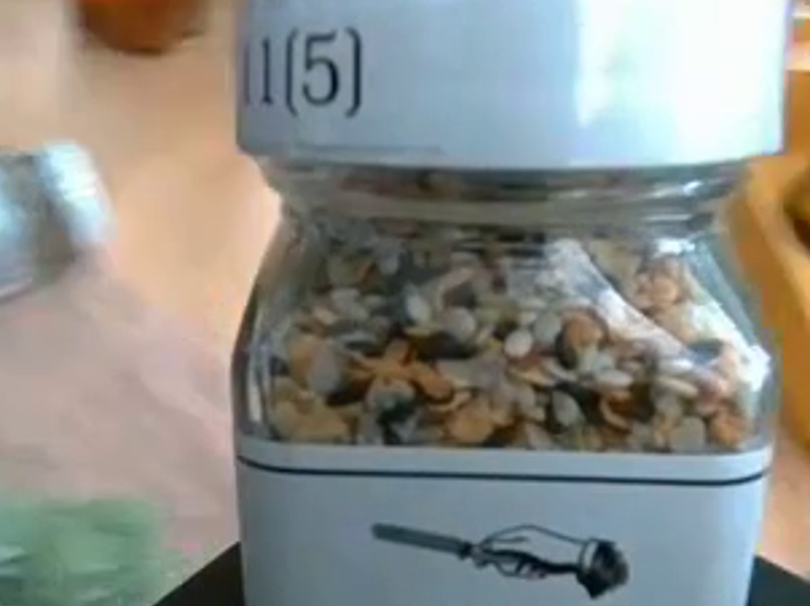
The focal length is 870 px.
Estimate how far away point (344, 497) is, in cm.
6.9
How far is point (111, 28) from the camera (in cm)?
42.0
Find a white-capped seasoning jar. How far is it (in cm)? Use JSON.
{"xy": [510, 111], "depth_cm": 5.9}
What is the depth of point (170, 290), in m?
0.367
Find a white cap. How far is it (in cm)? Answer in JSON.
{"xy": [502, 60], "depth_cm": 5.9}
